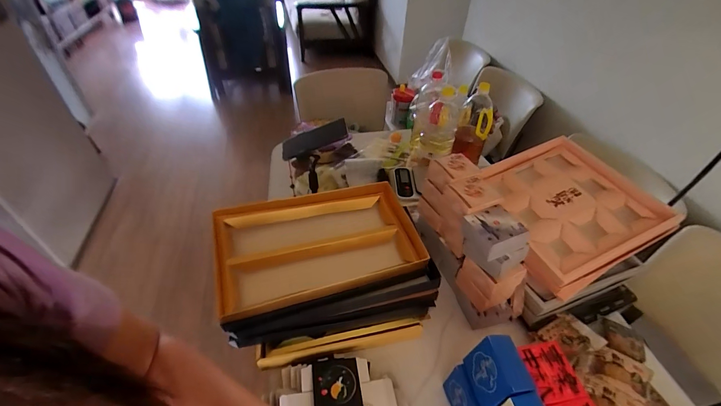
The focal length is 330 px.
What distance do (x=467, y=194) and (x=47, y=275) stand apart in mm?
621

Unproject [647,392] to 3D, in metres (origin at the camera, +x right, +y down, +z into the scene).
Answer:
(0.512, 0.337, 0.583)

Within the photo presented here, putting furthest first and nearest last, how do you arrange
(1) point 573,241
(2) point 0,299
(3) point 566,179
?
1. (3) point 566,179
2. (1) point 573,241
3. (2) point 0,299

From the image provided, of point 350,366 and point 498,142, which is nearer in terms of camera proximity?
point 350,366

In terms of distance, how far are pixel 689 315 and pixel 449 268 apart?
71.1 centimetres

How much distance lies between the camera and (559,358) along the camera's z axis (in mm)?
524

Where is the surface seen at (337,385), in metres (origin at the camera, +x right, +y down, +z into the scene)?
(-0.042, 0.329, 0.591)

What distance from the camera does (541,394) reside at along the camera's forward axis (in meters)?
0.488

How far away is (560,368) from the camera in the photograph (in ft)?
1.690

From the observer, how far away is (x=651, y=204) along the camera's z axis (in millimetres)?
737

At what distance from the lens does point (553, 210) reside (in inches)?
29.59

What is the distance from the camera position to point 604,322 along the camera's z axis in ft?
2.324

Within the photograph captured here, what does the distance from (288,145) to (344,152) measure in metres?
0.311

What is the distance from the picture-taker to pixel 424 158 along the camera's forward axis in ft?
3.360

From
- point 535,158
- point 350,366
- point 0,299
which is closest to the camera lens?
point 0,299

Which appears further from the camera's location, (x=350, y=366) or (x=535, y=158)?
(x=535, y=158)

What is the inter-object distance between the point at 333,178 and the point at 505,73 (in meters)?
1.026

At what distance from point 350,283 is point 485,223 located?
0.276m

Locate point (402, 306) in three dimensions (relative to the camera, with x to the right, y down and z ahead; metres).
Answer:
(0.085, 0.207, 0.659)

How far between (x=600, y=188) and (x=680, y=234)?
1.115ft

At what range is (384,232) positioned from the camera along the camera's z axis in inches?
27.17

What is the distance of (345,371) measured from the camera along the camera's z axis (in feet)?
1.999

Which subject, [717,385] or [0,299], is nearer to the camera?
[0,299]
